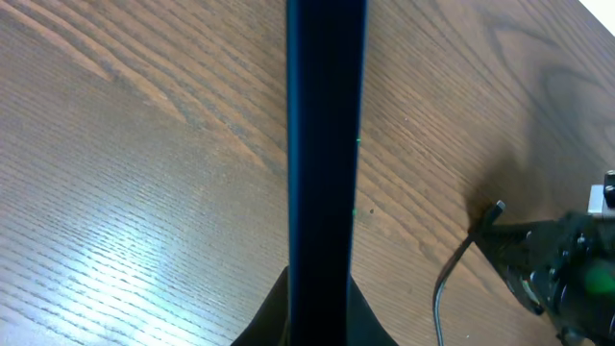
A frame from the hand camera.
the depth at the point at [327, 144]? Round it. Roughly 2 in.
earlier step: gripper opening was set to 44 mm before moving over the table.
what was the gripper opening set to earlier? 44 mm
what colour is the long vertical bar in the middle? it's mostly black with a dark blue tint.
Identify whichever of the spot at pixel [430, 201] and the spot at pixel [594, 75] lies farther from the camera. The spot at pixel [594, 75] is farther.
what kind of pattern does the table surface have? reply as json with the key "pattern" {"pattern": "wood grain"}
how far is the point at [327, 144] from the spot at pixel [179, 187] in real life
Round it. The distance is about 9 in.
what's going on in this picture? a close-up wrist camera view looks down at a tabletop, with a long dark bar running down the middle and a dark object with a thin curved piece off to the right.
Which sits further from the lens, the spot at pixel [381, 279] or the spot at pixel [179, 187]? The farther one is the spot at pixel [381, 279].
